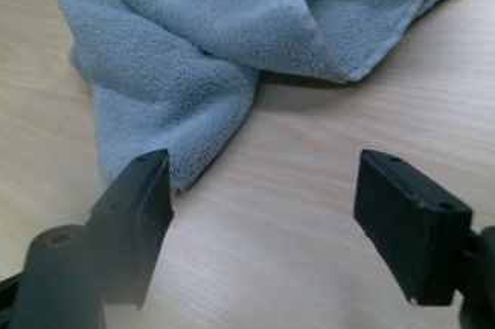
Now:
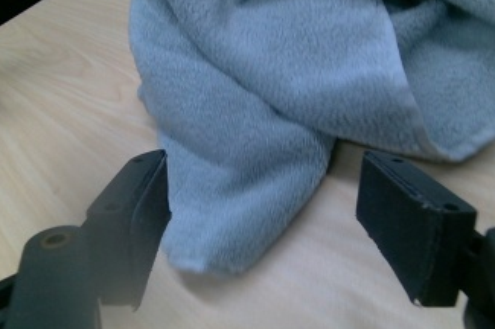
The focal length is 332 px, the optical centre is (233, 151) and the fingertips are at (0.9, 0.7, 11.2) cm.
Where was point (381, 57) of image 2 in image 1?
out of view
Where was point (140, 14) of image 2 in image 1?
out of view
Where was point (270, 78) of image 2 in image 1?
[195, 22]
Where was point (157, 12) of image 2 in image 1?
out of view
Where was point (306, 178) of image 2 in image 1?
[236, 106]
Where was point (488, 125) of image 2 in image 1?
[376, 51]
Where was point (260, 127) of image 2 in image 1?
[190, 62]
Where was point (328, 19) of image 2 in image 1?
out of view
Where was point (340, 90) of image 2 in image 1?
[256, 23]
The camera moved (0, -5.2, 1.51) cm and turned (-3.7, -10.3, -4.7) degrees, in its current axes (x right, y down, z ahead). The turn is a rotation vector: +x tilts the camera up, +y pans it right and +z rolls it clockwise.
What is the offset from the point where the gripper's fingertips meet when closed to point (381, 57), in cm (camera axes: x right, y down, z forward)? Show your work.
In image 1: out of view, so can't triangulate
Estimated depth ≈ 15.8 cm
Right of the camera = (x - centre x) * depth / focal length = (381 - 233) * 15.8 / 332 = 7.0 cm
Down from the camera = (y - centre y) * depth / focal length = (57 - 151) * 15.8 / 332 = -4.5 cm
Offset = (right, down, depth) - fingertips = (7.0, -4.5, 15.8) - (0.9, 0.7, 11.2) = (6.1, -5.2, 4.6) cm
Between the fingers? no
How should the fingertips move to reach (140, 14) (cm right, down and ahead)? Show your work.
In image 1: out of view, so can't triangulate
Estimated depth ≈ 21.1 cm
Right of the camera = (x - centre x) * depth / focal length = (140 - 233) * 21.1 / 332 = -5.9 cm
Down from the camera = (y - centre y) * depth / focal length = (14 - 151) * 21.1 / 332 = -8.7 cm
Offset = (right, down, depth) - fingertips = (-5.9, -8.7, 21.1) - (0.9, 0.7, 11.2) = (-6.8, -9.4, 9.9) cm
Between the fingers? no
